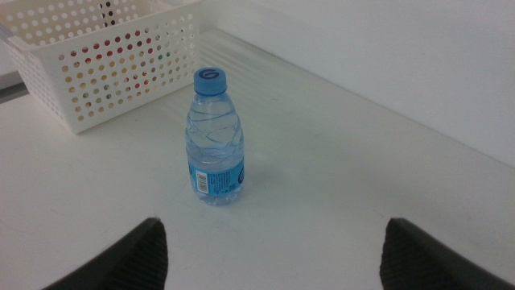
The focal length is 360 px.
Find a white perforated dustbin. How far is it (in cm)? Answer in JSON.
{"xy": [105, 60], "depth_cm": 49.0}
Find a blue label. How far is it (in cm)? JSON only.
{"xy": [215, 177], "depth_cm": 39.7}
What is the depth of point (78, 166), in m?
0.48
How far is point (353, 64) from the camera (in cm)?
62.1
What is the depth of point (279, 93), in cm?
64.2
